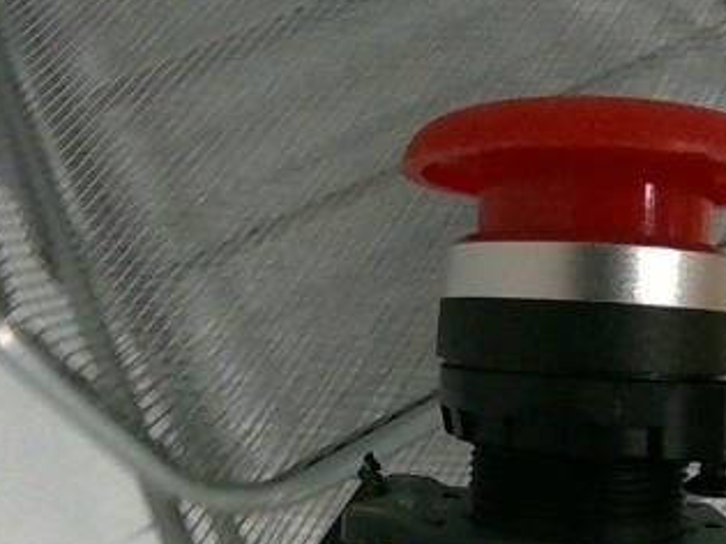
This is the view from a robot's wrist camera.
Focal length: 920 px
- the point at x=40, y=508 distance to camera: 33 cm.
- the point at x=685, y=296 distance to camera: 8 cm.
- the point at x=21, y=342 distance to camera: 16 cm.
- the point at x=3, y=286 distance to camera: 17 cm.
